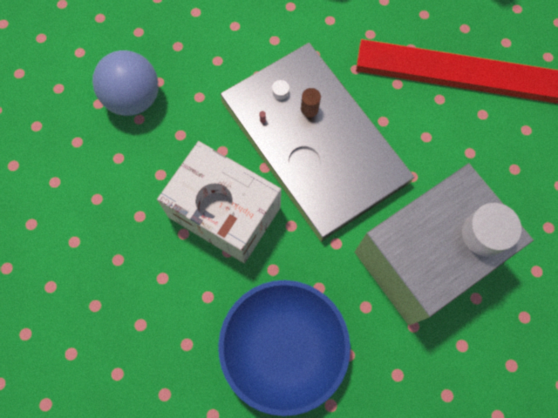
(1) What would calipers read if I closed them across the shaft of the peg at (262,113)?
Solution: 5 mm.
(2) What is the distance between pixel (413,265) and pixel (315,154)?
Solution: 106 mm.
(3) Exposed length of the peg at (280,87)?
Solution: 7 mm.
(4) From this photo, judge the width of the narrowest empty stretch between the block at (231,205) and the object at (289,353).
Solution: 20 mm.
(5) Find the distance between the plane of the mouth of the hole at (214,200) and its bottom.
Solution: 19 mm.
